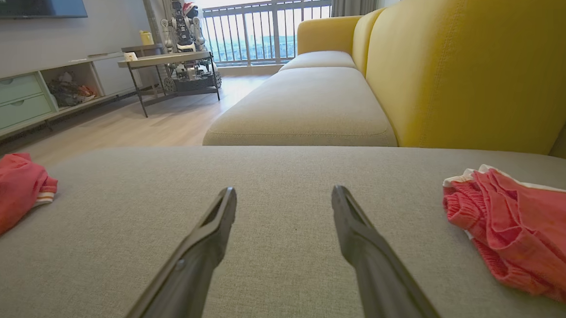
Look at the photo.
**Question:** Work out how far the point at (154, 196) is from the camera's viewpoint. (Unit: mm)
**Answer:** 338 millimeters, roughly.

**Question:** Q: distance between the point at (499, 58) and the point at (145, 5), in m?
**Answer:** I get 3.806 meters.

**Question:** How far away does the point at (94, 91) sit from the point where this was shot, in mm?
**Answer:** 2283 millimeters.

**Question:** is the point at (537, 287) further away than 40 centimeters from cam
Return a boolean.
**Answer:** false

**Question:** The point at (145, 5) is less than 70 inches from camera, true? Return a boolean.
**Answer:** false

